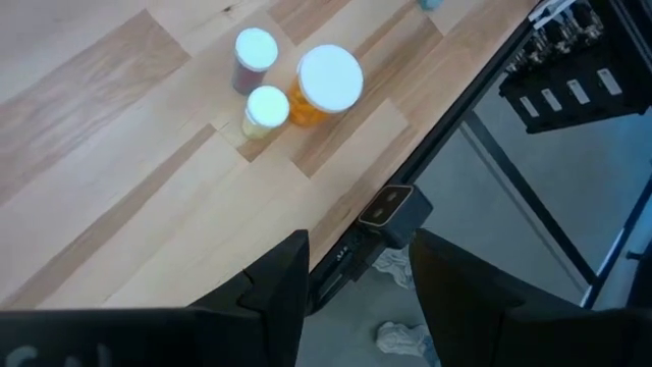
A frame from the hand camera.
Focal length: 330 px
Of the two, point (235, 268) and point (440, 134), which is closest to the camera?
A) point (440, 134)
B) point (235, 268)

B

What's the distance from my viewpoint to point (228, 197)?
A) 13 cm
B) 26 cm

B

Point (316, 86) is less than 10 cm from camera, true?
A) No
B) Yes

A

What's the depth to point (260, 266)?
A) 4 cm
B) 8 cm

B

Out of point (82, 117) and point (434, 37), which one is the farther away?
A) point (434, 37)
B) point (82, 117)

A

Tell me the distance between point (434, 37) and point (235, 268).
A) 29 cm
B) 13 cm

A

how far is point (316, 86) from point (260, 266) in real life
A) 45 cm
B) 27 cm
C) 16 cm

C

